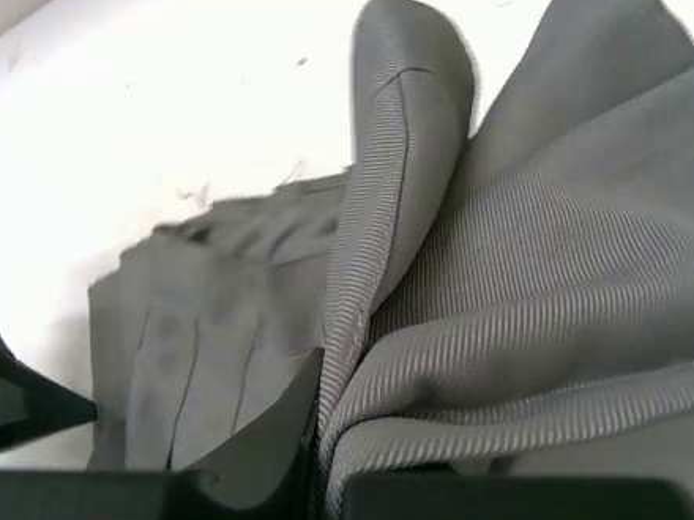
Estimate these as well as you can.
**Question:** From this vantage point, how far off is the point at (65, 419) (inches)?
**Answer:** 16.1 inches

**Question:** Could you check if the point at (49, 462) is closer to the camera than 10 inches? Reply YES or NO.
**Answer:** NO

**Question:** Less than 40 inches from the camera: is that where the point at (147, 189) is? Reply YES or NO.
**Answer:** YES

**Question:** the camera and the point at (122, 136) more than 10 inches apart? Reply YES or NO.
**Answer:** YES

**Question:** What's the length of the vector from the point at (147, 189) to the point at (122, 136) (inches)?
**Answer:** 3.0 inches

**Question:** How much further from the camera does the point at (119, 156) appear to be than the point at (305, 191) (inches)?
**Answer:** 6.1 inches

